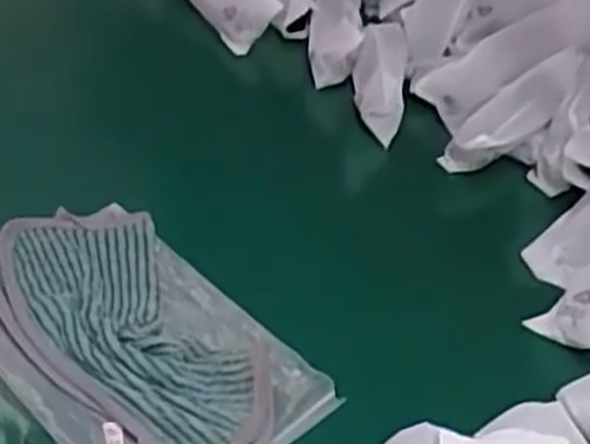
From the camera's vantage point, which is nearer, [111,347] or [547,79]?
[111,347]

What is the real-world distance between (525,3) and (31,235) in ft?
1.520

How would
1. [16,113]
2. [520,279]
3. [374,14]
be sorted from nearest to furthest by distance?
[520,279] → [374,14] → [16,113]

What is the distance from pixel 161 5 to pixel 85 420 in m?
0.539

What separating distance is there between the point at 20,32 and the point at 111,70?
0.114m

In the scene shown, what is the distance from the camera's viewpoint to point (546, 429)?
1.597ft

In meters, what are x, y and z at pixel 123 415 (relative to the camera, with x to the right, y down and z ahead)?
(-0.091, 0.102, 0.459)

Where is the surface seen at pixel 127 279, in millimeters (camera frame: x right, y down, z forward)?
(-103, 35, 539)

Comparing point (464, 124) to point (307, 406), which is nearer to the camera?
point (307, 406)

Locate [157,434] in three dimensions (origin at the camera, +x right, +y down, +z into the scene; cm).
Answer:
(-7.1, 11.1, 45.4)

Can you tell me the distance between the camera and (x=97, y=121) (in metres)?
1.054

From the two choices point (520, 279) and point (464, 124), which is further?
point (464, 124)

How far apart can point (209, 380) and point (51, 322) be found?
0.313 ft

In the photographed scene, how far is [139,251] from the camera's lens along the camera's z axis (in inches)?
21.99

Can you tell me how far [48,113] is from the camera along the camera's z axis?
105.9 cm

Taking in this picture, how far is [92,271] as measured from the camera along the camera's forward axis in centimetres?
53.7

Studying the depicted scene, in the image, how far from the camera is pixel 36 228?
546mm

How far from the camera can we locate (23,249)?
21.03 inches

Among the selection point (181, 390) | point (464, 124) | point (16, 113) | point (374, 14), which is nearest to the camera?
point (181, 390)

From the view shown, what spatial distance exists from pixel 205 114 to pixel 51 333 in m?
0.498

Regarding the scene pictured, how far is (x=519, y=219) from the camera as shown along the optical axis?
692mm

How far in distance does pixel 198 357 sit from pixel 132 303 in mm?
57

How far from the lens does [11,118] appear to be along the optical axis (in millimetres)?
1053
